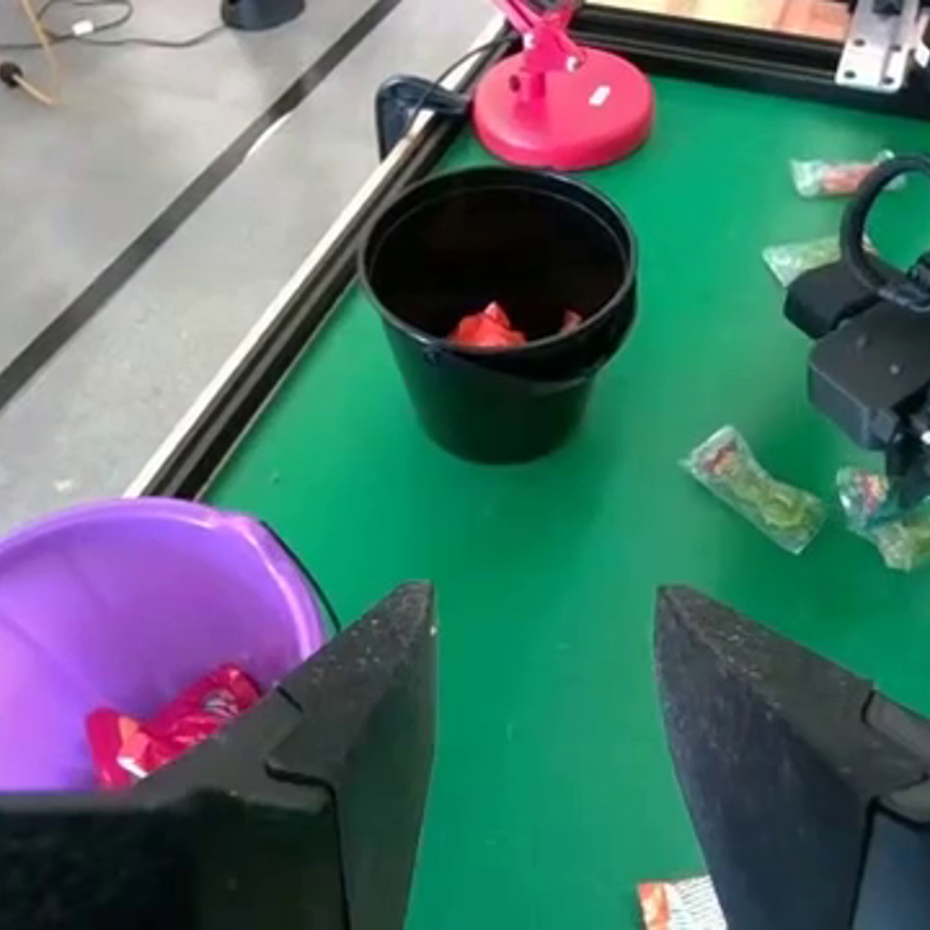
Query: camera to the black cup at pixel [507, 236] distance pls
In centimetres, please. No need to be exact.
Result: 51 centimetres
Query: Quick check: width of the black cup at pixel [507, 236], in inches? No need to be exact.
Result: 5 inches
